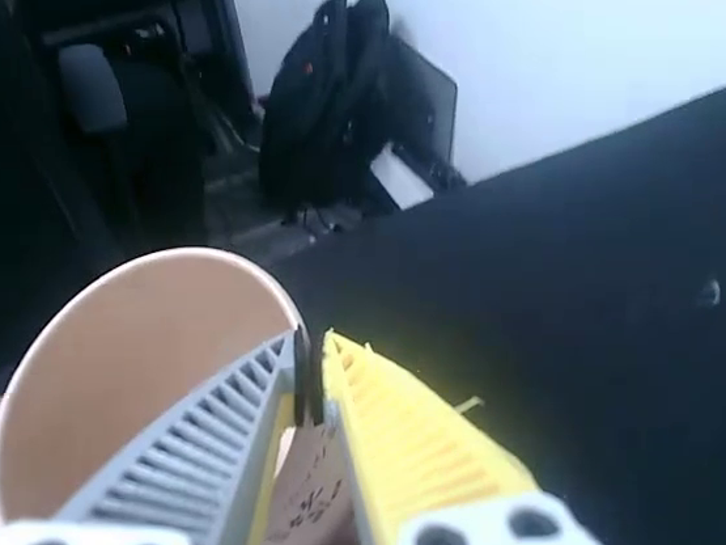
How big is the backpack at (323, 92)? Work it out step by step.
Physical size ≈ 51.8 cm
Opposite edges: (321, 203), (326, 1)
Apparent size = sqrt((326 - 321)^2 + (203 - 1)^2) = 202 px
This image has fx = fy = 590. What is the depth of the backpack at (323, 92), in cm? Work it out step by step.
Depth = focal length * physical size / apparent size = 590 * 51.8 / 202 = 151.3 cm
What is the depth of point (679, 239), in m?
0.46
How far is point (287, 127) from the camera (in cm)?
155.8
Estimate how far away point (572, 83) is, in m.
1.02
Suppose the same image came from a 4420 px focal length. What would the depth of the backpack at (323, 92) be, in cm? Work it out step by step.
Depth = focal length * physical size / apparent size = 4420 * 51.8 / 202 = 1133.4 cm
